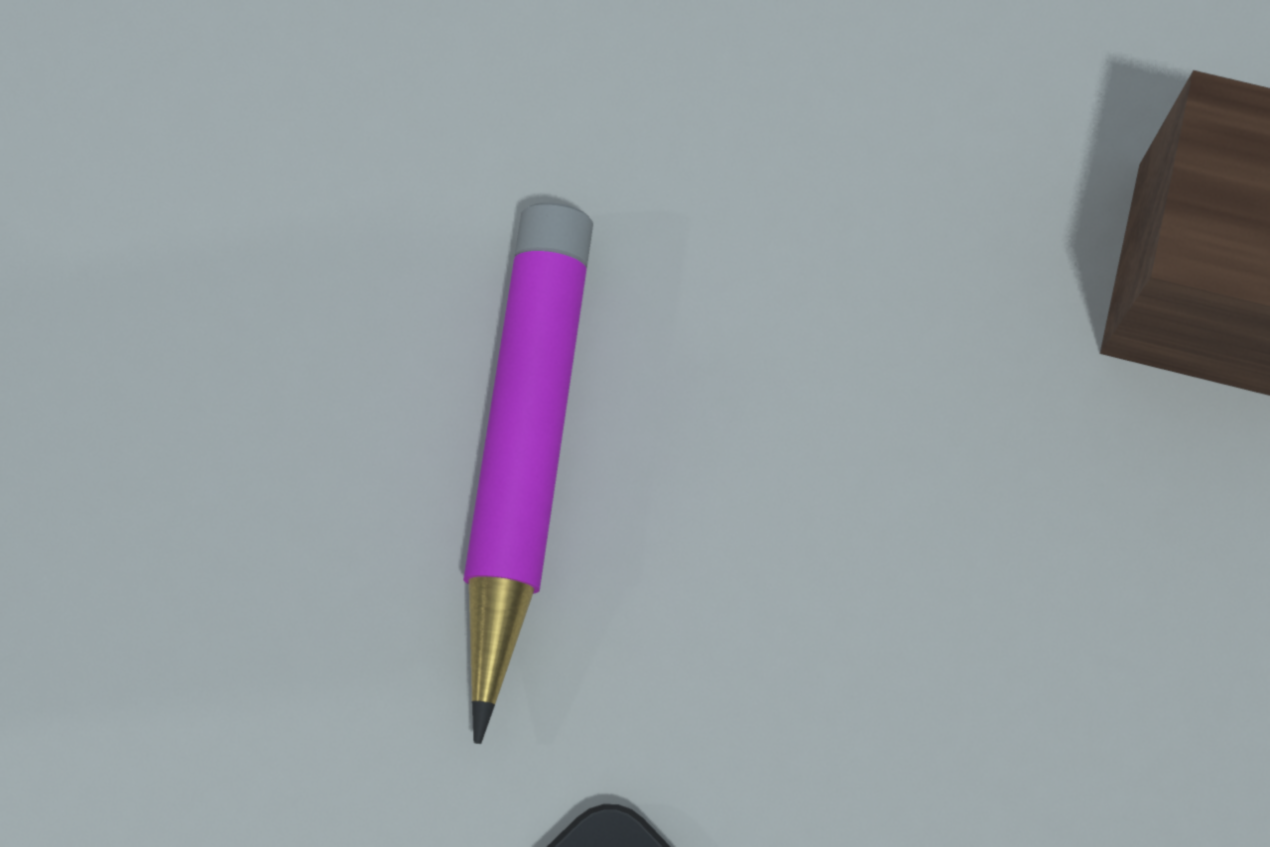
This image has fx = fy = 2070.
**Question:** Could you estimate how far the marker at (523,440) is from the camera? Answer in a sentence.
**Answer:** The distance between the lens and the marker at (523,440) is 499 mm.

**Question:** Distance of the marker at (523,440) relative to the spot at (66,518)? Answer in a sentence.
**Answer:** Going straight from the spot at (66,518) to the marker at (523,440) covers 116 mm.

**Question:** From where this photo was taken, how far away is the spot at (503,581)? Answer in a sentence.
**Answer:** The distance between the camera and the spot at (503,581) comes out to 491 mm.

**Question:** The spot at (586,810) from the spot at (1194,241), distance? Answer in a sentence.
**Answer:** Taking depth into account, the spot at (586,810) and the spot at (1194,241) are 193 mm apart.

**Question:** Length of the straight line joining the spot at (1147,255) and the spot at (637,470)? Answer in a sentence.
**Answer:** A string stretched from the spot at (1147,255) to the spot at (637,470) would measure 134 mm.

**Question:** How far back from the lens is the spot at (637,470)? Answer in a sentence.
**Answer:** In this image, the depth of the spot at (637,470) is roughly 517 mm.

